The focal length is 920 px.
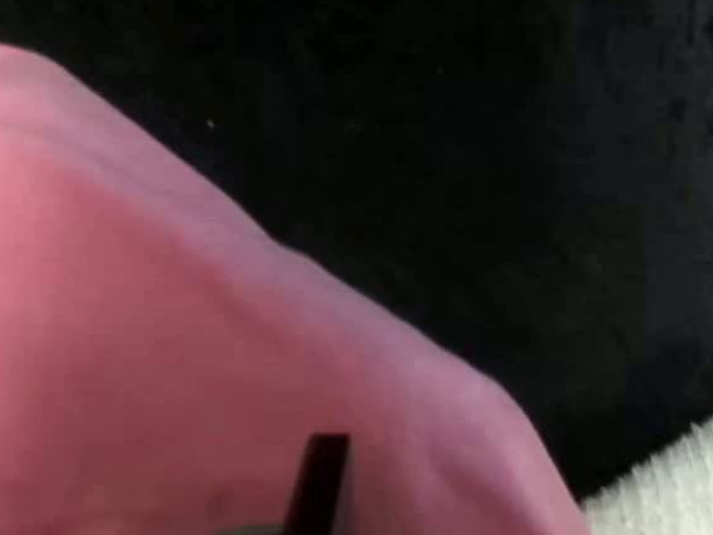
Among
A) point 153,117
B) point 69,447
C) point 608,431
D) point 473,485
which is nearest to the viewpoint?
point 473,485

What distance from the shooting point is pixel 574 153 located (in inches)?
10.88

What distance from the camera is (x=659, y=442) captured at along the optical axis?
0.908ft

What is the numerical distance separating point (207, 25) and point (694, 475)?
169 mm

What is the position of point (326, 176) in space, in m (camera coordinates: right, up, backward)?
(-0.008, 0.025, -0.253)

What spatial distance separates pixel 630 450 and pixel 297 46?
153 millimetres

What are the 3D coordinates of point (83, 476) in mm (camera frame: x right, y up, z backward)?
(-55, -42, -186)

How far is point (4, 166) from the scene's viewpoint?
176mm

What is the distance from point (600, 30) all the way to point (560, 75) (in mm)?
21

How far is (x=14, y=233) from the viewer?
0.585ft

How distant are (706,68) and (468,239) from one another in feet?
0.334

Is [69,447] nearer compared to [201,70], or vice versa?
[69,447]

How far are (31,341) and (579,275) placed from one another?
6.26 inches

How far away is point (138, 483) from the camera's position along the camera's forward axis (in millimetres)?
185

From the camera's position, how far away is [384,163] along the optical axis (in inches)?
10.17

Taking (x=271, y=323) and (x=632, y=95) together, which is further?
(x=632, y=95)

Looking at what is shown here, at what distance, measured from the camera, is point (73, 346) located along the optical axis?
0.595 ft

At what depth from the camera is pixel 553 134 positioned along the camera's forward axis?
0.901 ft

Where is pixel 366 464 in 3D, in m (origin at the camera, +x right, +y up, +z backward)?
(0.002, -0.036, -0.167)

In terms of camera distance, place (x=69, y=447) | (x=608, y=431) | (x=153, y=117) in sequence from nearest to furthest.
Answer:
(x=69, y=447), (x=153, y=117), (x=608, y=431)

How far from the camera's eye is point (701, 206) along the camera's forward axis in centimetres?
28.9

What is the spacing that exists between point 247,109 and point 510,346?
99 millimetres

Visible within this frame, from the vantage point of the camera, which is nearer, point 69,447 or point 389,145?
point 69,447
